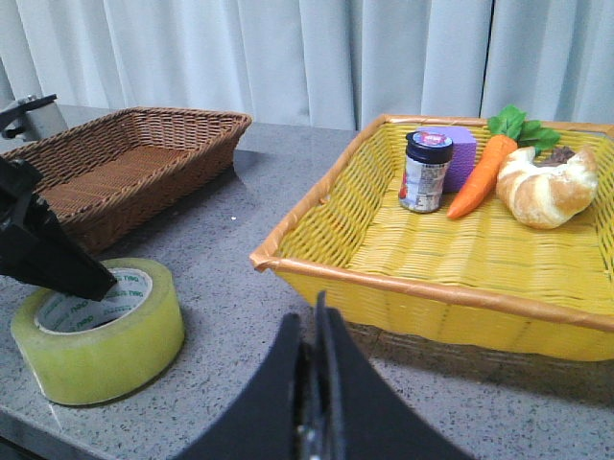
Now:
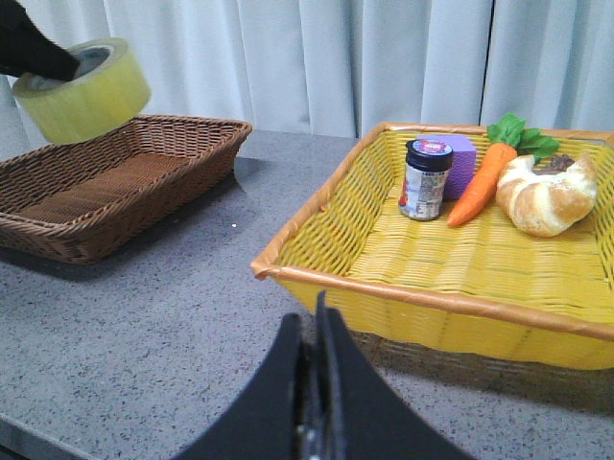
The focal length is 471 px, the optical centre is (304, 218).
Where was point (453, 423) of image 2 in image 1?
[452, 414]
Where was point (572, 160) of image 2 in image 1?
[572, 152]
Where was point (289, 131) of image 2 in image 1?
[288, 124]
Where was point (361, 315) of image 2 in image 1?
[361, 307]
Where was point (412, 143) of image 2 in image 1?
[412, 135]
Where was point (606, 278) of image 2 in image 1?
[606, 270]
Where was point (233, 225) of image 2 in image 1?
[233, 218]
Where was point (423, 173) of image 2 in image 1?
[423, 166]
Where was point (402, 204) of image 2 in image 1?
[402, 196]
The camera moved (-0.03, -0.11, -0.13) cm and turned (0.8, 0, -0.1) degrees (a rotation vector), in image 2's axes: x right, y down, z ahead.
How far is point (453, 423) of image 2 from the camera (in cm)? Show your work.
Match in image 1: (452, 414)
Lens distortion: small
With the camera's turn undone = (452, 414) rotated by (-0.8, 0, 0.1) degrees = (453, 422)
Parallax in y = 422 − 423 = -1 px, too small to triangulate
Depth ≈ 30.2 cm
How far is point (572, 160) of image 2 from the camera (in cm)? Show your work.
Match in image 1: (572, 152)
Lens distortion: small
With the camera's turn undone = (572, 152) rotated by (-0.8, 0, 0.1) degrees = (572, 159)
Parallax in y = 159 − 160 = -1 px, too small to triangulate
Depth ≈ 54.9 cm
